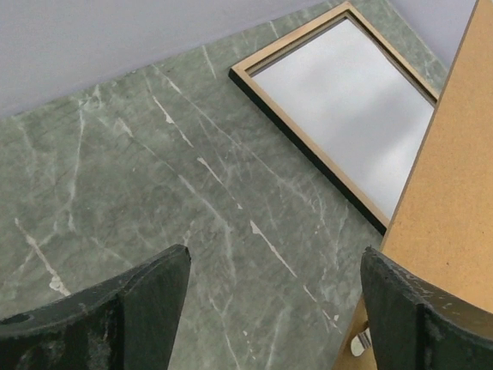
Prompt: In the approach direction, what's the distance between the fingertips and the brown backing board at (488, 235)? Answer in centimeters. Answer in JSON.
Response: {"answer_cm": 2.8}

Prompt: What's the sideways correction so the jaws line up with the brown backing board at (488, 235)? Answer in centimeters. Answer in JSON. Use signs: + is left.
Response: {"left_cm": -10.8}

